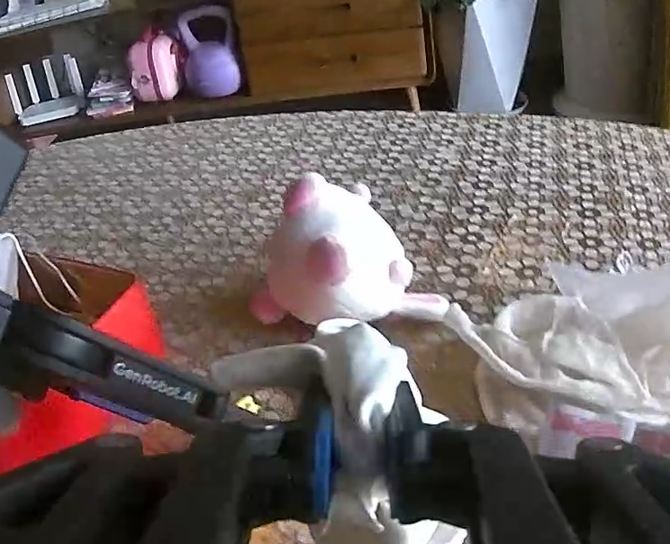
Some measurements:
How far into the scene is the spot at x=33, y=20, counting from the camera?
about 1.83 metres
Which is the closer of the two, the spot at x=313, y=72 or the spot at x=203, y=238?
the spot at x=203, y=238
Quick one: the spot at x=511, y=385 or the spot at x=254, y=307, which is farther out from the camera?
the spot at x=254, y=307
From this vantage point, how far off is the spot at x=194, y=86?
about 1.88 metres
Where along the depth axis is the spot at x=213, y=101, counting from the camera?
about 1.89 metres
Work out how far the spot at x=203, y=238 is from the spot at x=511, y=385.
about 0.33 metres
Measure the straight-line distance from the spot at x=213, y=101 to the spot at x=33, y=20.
about 0.65 metres
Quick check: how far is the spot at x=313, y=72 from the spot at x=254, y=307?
about 1.45 metres
